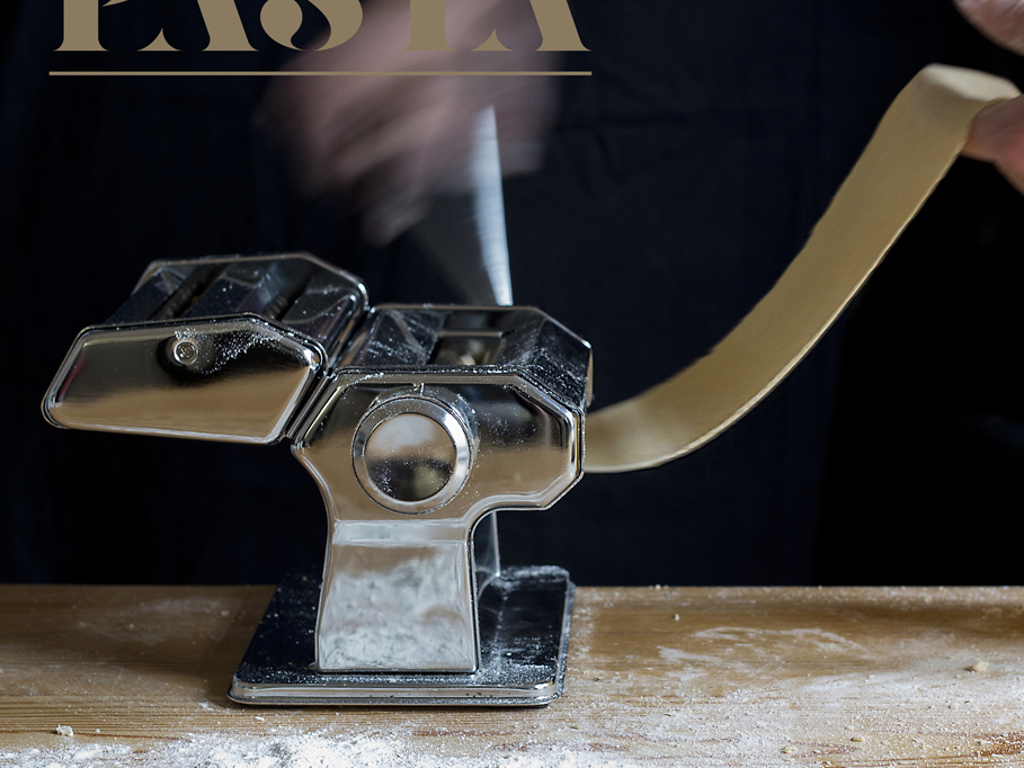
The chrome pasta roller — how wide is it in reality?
7.5 inches
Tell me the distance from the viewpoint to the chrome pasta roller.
23.0 inches
